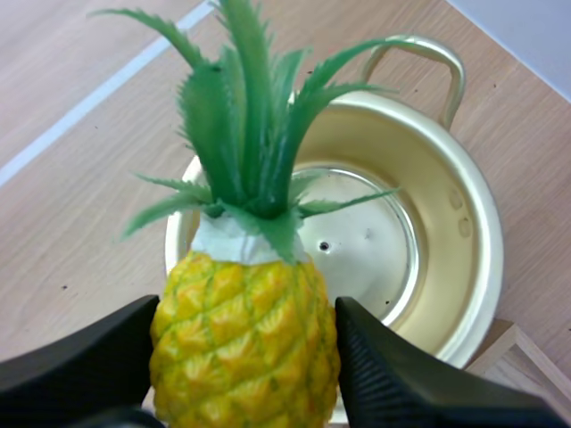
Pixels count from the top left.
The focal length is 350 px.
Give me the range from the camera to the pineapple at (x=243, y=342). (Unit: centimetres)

8.5 centimetres

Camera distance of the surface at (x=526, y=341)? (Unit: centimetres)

19.6 centimetres

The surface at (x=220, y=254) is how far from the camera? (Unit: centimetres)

9.8 centimetres

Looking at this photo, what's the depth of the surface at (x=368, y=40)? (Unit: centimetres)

26.5 centimetres

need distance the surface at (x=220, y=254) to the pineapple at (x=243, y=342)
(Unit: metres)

0.025 metres

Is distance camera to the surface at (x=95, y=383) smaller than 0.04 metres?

no

